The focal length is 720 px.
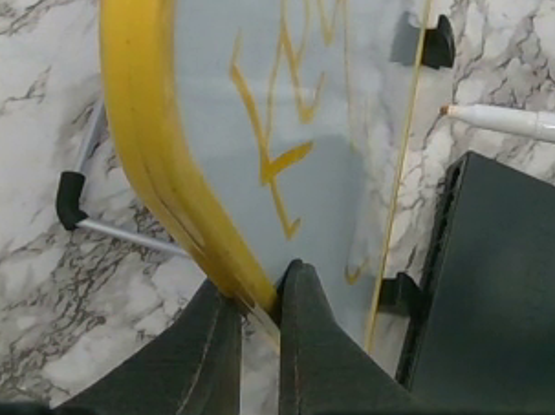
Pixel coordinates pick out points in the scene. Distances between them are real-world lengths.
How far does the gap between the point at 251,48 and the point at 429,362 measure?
0.244m

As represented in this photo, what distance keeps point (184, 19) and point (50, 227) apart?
26.1 centimetres

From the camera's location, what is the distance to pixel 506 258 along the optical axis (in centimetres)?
34.3

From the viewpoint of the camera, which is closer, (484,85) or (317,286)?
(317,286)

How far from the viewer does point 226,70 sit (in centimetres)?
9.6

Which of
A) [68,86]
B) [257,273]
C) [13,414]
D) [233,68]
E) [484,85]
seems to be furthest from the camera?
[484,85]

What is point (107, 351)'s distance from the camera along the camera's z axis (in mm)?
315

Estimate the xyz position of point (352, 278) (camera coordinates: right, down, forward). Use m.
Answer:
(0.025, 0.023, 0.236)

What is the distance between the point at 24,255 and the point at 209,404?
259mm

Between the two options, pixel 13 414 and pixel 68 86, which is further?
pixel 68 86

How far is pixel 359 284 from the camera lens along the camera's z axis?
0.857 feet

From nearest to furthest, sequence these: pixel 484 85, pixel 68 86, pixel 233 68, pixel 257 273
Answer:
pixel 233 68 → pixel 257 273 → pixel 68 86 → pixel 484 85

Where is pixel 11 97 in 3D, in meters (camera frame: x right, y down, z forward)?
(-0.124, -0.052, 0.338)

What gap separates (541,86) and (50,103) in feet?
0.884

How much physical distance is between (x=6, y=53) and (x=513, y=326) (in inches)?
10.72

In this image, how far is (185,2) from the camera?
81mm

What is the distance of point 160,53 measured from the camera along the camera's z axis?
7.1 cm

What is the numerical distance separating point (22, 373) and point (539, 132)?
0.227m

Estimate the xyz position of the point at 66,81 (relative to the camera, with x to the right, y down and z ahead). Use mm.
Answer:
(-101, -61, 346)

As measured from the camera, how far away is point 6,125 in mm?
334

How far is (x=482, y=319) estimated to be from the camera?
33.1 cm

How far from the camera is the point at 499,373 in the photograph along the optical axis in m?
0.324

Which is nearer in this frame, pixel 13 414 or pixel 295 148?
pixel 13 414
